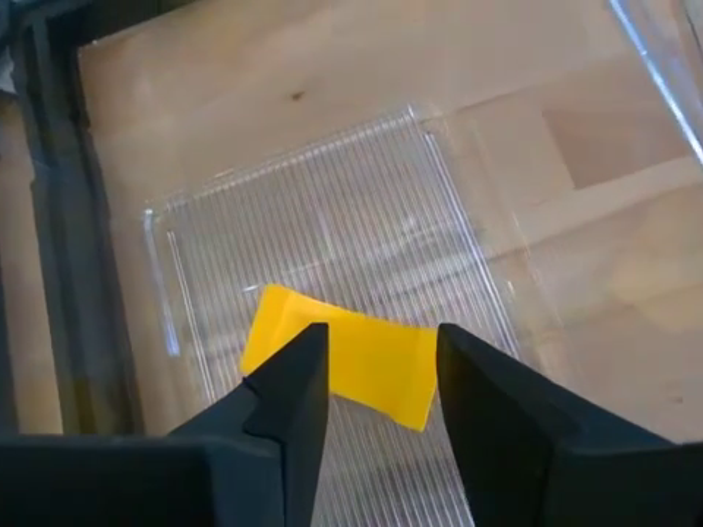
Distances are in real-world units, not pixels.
The segment joining pixel (517, 229) and pixel (447, 113) has a length of 5.8 cm.
The segment joining pixel (435, 87) and pixel (573, 31) has a length of 6.4 cm.
The segment joining pixel (221, 324) and pixel (202, 353) has a length of 1.5 cm.
From the lens, pixel (221, 324) is about 19.8 cm away.
The range from the camera to pixel (447, 113) is 20.6 cm.
